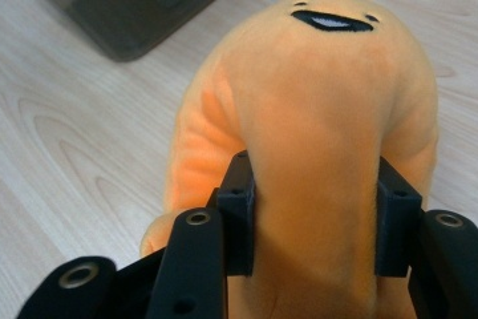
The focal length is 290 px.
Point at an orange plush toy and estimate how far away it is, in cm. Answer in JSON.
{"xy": [311, 93], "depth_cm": 8.2}
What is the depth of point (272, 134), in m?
0.083
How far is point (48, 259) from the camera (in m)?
0.185
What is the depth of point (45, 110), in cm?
23.6
